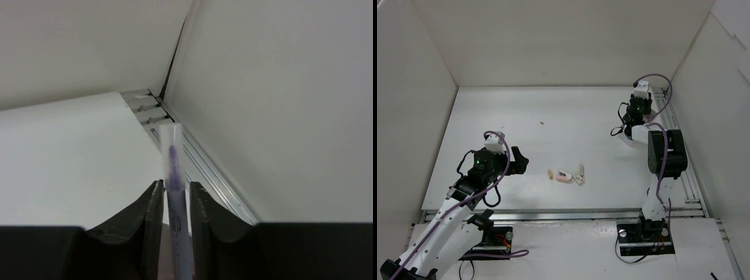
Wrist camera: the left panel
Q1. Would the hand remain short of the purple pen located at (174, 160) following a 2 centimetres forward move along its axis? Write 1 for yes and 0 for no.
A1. 0

